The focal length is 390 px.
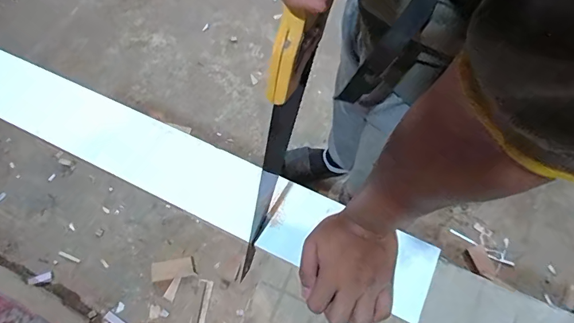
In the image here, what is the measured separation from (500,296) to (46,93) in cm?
65.4

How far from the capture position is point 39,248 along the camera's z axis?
109.5cm

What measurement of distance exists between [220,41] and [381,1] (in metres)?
1.12

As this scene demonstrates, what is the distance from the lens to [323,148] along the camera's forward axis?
4.227ft

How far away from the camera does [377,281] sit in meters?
0.43

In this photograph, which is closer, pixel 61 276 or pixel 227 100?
pixel 61 276

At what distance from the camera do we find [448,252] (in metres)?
1.30

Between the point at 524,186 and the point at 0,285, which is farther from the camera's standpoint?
the point at 0,285

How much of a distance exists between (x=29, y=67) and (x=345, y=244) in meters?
0.51

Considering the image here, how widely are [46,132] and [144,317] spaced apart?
0.73 meters

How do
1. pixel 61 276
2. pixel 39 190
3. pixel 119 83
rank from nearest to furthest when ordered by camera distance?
1. pixel 61 276
2. pixel 39 190
3. pixel 119 83

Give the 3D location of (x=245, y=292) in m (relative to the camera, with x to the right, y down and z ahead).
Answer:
(-0.124, 0.381, 1.115)

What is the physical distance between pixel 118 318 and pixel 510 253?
47.23 inches

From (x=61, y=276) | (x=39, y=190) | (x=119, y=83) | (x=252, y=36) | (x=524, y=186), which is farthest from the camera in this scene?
(x=252, y=36)

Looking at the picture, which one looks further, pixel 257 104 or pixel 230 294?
pixel 257 104

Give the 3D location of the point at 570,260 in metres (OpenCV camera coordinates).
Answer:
(0.870, 0.309, 1.300)

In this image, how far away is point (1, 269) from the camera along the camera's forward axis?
3.304ft

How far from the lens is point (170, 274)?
1106mm

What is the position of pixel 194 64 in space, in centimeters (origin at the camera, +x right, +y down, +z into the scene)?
(-34.9, -36.0, 141.9)

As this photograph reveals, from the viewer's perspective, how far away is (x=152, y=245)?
1162 millimetres

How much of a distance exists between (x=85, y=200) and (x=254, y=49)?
80.3 cm

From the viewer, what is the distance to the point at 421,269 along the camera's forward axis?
18.64 inches

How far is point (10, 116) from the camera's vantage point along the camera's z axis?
50.9 centimetres
